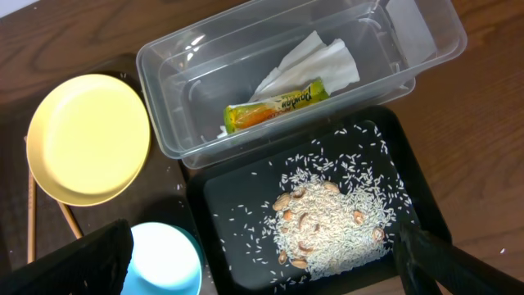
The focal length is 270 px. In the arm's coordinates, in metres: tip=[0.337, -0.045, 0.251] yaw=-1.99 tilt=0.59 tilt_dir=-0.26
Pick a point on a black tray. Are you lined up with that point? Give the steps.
Black tray: pixel (229, 204)
Spot straight below the gripper: (281, 203)
Error right in the image: about -0.069 m
Error up in the image: about -0.001 m
Image right, in the arm's axes = (cos(yaw), sin(yaw)) = (cos(-1.99), sin(-1.99)) = (-0.407, -0.913)
Image up, in the arm's axes = (-sin(yaw), cos(yaw)) = (0.913, -0.407)
Move = error right * image right + error up * image up = -0.069 * (-0.407, -0.913) + (-0.001) * (0.913, -0.407) = (0.027, 0.063) m
Target = tip + move = (0.337, -0.045) + (0.027, 0.063) = (0.364, 0.018) m
Distance to move = sqrt(0.027^2 + 0.063^2) = 0.069 m
Lined up (within 0.02 m)? 0.069 >= 0.02, so no
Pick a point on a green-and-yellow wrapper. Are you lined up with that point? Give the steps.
Green-and-yellow wrapper: pixel (274, 106)
Spot straight below the gripper: (281, 203)
Error right in the image: about -0.006 m
Error up in the image: about 0.120 m
Image right, in the arm's axes = (cos(yaw), sin(yaw)) = (cos(-1.99), sin(-1.99)) = (-0.407, -0.913)
Image up, in the arm's axes = (-sin(yaw), cos(yaw)) = (0.913, -0.407)
Move = error right * image right + error up * image up = -0.006 * (-0.407, -0.913) + 0.120 * (0.913, -0.407) = (0.112, -0.043) m
Target = tip + move = (0.337, -0.045) + (0.112, -0.043) = (0.449, -0.088) m
Distance to move = sqrt(0.112^2 + (-0.043)^2) = 0.120 m
Lined up (within 0.02 m)? 0.120 >= 0.02, so no
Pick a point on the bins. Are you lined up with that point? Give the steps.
Bins: pixel (270, 266)
Spot straight below the gripper: (281, 203)
Error right in the image: about -0.014 m
Error up in the image: about -0.079 m
Image right, in the arm's axes = (cos(yaw), sin(yaw)) = (cos(-1.99), sin(-1.99)) = (-0.407, -0.913)
Image up, in the arm's axes = (-sin(yaw), cos(yaw)) = (0.913, -0.407)
Move = error right * image right + error up * image up = -0.014 * (-0.407, -0.913) + (-0.079) * (0.913, -0.407) = (-0.066, 0.045) m
Target = tip + move = (0.337, -0.045) + (-0.066, 0.045) = (0.271, 0.000) m
Distance to move = sqrt((-0.066)^2 + 0.045^2) = 0.080 m
Lined up (within 0.02 m)? 0.080 >= 0.02, so no
